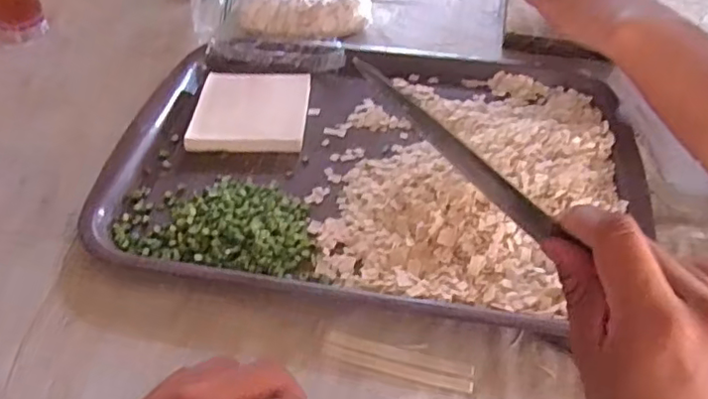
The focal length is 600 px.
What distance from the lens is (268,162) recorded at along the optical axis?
1.650ft

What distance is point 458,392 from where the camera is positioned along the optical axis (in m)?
0.367

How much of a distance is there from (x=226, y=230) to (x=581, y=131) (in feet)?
1.011

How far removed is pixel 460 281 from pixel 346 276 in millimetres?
79

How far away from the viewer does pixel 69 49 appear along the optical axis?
631 mm

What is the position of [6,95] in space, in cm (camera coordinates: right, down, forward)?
(-33.3, -9.9, 57.2)

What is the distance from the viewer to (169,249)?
0.436 m

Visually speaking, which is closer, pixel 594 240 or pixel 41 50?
pixel 594 240

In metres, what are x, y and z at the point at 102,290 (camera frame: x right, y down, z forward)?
(-0.175, 0.063, 0.415)

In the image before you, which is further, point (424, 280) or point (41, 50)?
point (41, 50)

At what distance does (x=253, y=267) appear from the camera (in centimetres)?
42.0

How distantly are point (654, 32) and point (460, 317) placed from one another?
284mm

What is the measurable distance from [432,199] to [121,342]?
237 millimetres

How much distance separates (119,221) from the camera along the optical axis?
455 millimetres

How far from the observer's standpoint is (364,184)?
0.479 m

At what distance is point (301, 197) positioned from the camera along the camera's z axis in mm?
474

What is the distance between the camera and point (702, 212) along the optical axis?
469 millimetres

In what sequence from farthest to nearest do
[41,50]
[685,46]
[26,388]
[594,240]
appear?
1. [41,50]
2. [685,46]
3. [26,388]
4. [594,240]

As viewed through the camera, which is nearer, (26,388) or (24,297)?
(26,388)

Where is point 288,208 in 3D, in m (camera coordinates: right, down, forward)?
(-0.051, 0.007, 0.460)

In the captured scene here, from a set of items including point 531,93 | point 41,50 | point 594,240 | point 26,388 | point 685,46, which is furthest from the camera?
point 41,50

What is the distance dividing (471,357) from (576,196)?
0.506ft

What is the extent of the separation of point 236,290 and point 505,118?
0.908 ft
